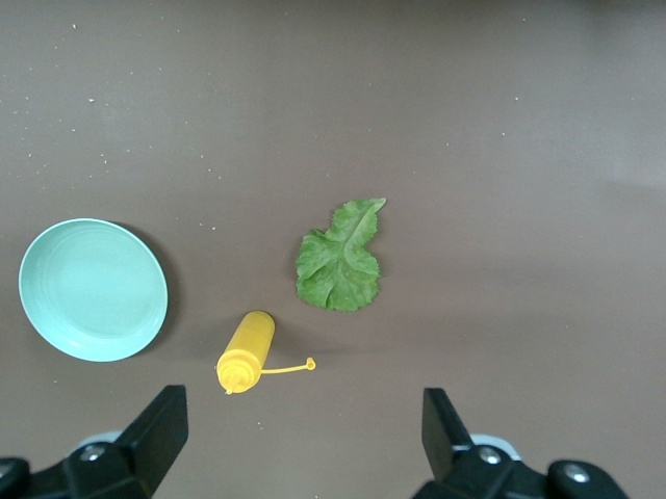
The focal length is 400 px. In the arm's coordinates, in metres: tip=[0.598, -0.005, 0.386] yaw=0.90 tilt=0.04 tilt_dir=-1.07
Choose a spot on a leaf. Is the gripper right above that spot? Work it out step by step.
Leaf: at (336, 269)
Spot straight below the gripper: (329, 253)
Offset right in the image ≈ 0.009 m
Offset up in the image ≈ -0.023 m
Image right, in the arm's axes = (cos(yaw), sin(yaw)) = (cos(0.90), sin(0.90)) = (0.622, 0.783)
Image up, in the arm's axes = (-sin(yaw), cos(yaw)) = (-0.783, 0.622)
Move = offset right * image right + offset up * image up = 0.009 * (0.622, 0.783) + (-0.023) * (-0.783, 0.622) = (0.024, -0.007) m
Goal = tip + move = (0.598, -0.005) + (0.024, -0.007) = (0.622, -0.012) m
Distance to move = sqrt(0.024^2 + (-0.007)^2) = 0.025 m
Lined up (within 0.02 m)? 0.025 >= 0.02, so no
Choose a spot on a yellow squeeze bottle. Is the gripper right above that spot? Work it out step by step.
Yellow squeeze bottle: at (241, 363)
Spot straight below the gripper: (329, 253)
Offset right in the image ≈ -0.091 m
Offset up in the image ≈ -0.095 m
Image right, in the arm's axes = (cos(yaw), sin(yaw)) = (cos(0.90), sin(0.90)) = (0.622, 0.783)
Image up, in the arm's axes = (-sin(yaw), cos(yaw)) = (-0.783, 0.622)
Move = offset right * image right + offset up * image up = -0.091 * (0.622, 0.783) + (-0.095) * (-0.783, 0.622) = (0.018, -0.130) m
Goal = tip + move = (0.598, -0.005) + (0.018, -0.130) = (0.616, -0.135) m
Distance to move = sqrt(0.018^2 + (-0.130)^2) = 0.131 m
Lined up (within 0.02 m)? 0.131 >= 0.02, so no
